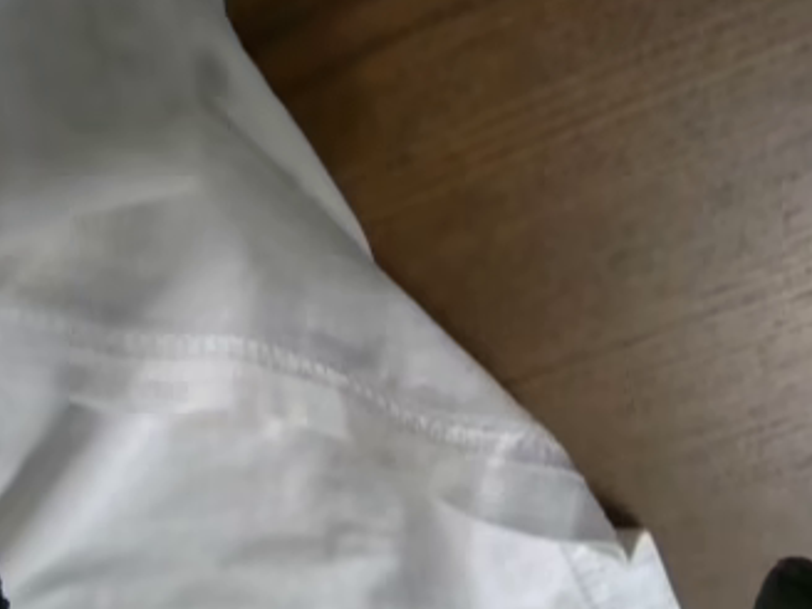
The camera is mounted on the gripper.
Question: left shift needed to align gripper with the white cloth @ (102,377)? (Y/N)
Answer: Y

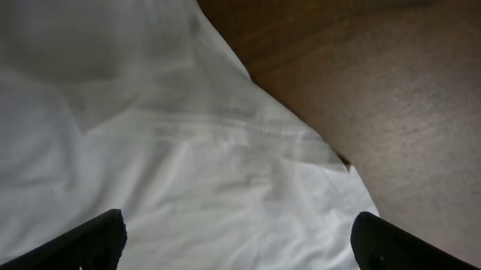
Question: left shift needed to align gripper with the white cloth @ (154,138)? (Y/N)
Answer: Y

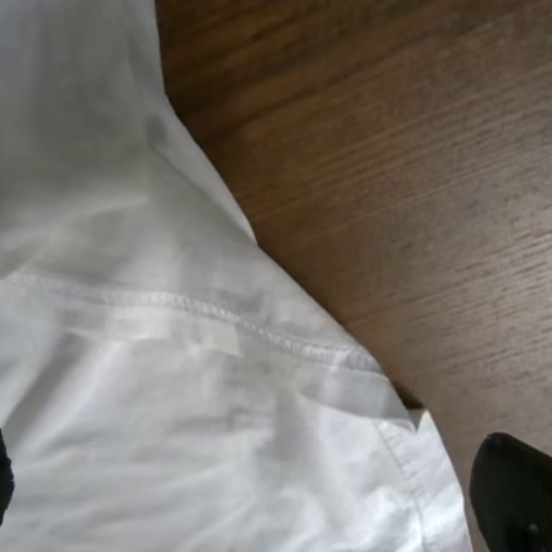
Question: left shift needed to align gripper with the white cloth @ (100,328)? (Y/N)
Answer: Y

